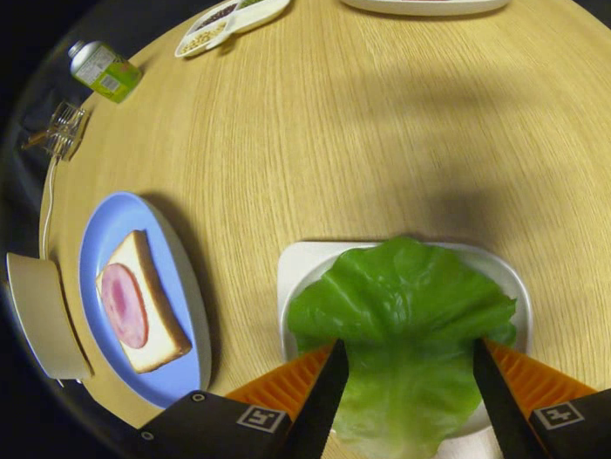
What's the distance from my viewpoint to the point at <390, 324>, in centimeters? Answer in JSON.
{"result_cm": 13.5}
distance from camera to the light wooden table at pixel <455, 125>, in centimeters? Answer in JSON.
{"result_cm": 15.1}
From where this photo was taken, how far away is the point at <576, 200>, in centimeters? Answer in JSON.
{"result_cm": 11.4}
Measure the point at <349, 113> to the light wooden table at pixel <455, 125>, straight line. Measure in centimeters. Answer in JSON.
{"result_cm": 7.2}
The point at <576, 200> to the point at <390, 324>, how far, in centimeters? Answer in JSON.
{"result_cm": 14.5}
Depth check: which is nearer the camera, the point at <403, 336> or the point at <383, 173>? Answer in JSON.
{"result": "point at <403, 336>"}
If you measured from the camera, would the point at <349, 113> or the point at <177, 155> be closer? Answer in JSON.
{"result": "point at <349, 113>"}
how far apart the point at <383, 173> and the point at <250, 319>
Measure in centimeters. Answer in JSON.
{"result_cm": 14.3}
